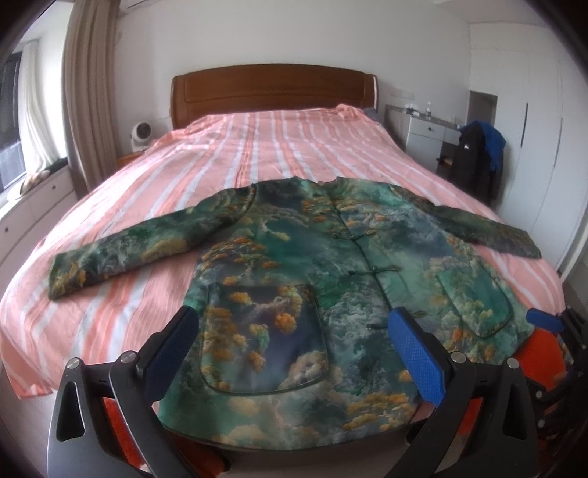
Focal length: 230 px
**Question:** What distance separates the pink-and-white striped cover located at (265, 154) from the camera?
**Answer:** About 93.6 centimeters.

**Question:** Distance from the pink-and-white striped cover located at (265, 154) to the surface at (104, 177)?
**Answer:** About 166.0 centimeters.

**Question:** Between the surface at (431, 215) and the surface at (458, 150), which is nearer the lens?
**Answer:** The surface at (431, 215).

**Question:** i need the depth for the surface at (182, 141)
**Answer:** About 126.0 centimeters.

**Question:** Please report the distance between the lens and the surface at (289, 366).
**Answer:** About 21.1 centimeters.

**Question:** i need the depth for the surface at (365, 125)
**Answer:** About 155.4 centimeters.

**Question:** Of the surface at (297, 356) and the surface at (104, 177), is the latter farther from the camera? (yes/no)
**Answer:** Yes.

